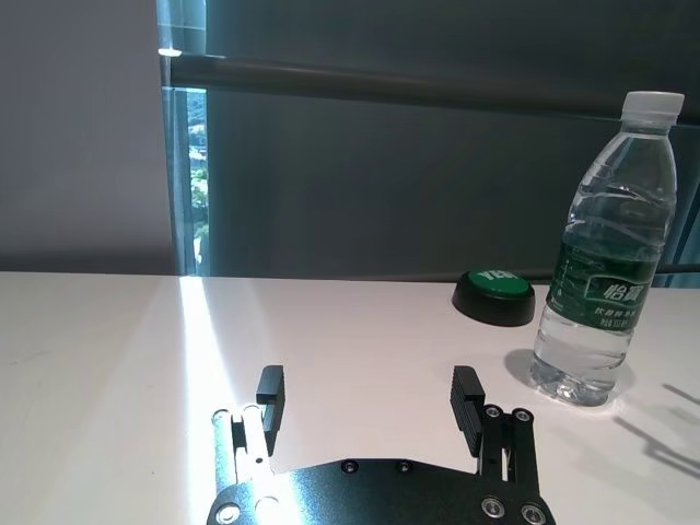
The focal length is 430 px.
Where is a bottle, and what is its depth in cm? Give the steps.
Pixel: (623, 207)
Endpoints: (563, 399), (659, 92)
Size in the image = sqrt((659 - 563)**2 + (399 - 92)**2) = 322 px
Physical size ~ 22.1 cm
Distance = focal length * physical size / size in the image = 430 * 22.1 / 322 = 29.5 cm
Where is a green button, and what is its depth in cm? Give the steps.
Pixel: (501, 283)
Endpoints: (470, 274), (527, 290)
Size in the image = sqrt((527 - 470)**2 + (290 - 274)**2) = 59 px
Physical size ~ 6.1 cm
Distance = focal length * physical size / size in the image = 430 * 6.1 / 59 = 44.5 cm
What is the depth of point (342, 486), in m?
0.101
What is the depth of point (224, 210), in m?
0.946
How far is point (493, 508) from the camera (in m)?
0.097
